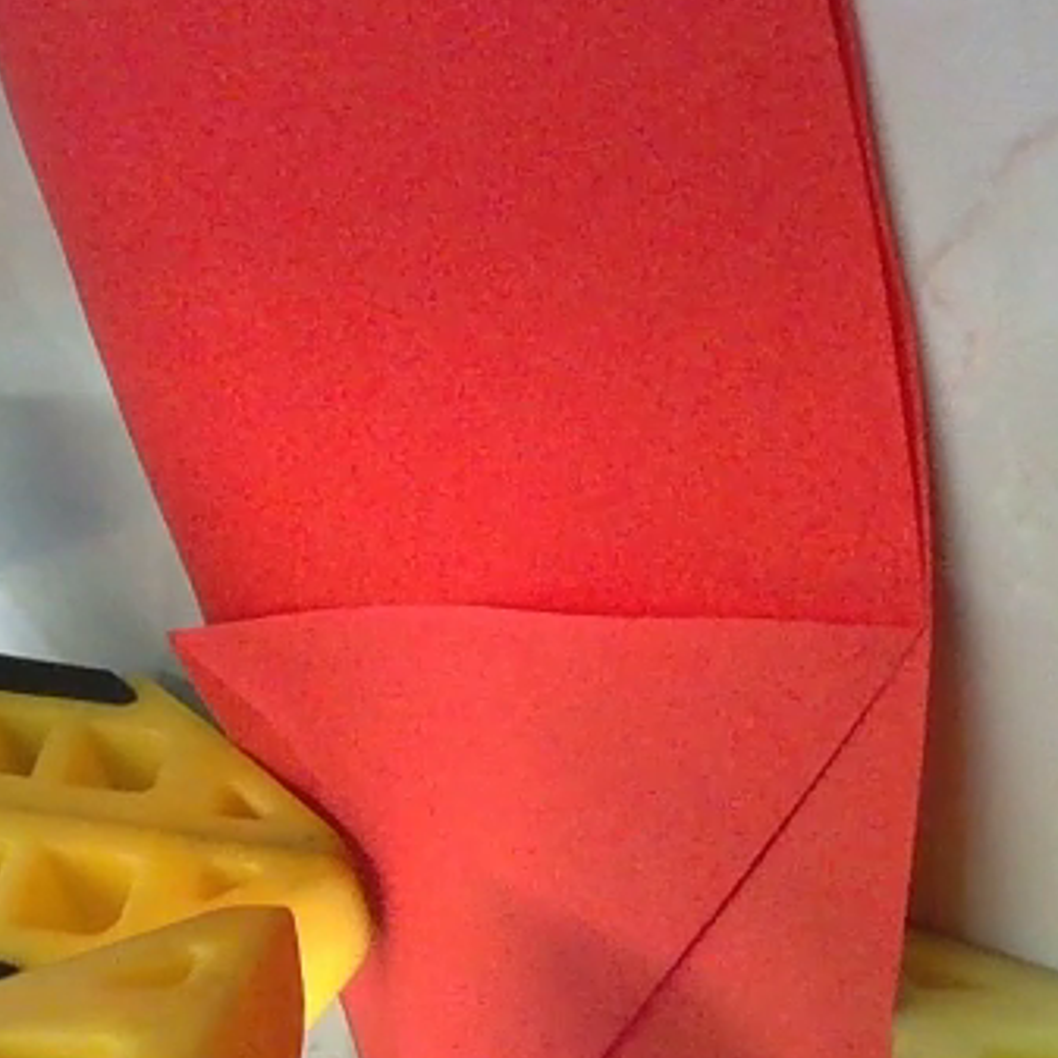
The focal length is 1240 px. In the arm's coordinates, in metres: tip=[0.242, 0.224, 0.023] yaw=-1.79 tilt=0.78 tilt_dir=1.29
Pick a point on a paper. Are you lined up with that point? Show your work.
Paper: at (437, 105)
Spot straight below the gripper: (655, 892)
Offset right in the picture ≈ -0.025 m
Offset up in the picture ≈ 0.060 m
Picture right, in the arm's axes = (cos(yaw), sin(yaw)) = (cos(-1.79), sin(-1.79)) = (-0.217, -0.976)
Picture up, in the arm's axes = (-sin(yaw), cos(yaw)) = (0.976, -0.217)
Move = offset right · picture right + offset up · picture up = -0.025 · (-0.217, -0.976) + 0.060 · (0.976, -0.217) = (0.064, 0.011) m
Target = tip + move = (0.242, 0.224) + (0.064, 0.011) = (0.306, 0.235) m
Length of the move = √(0.064² + 0.011²) = 0.065 m
Lined up (within 0.02 m)? 0.065 ≥ 0.02, so no
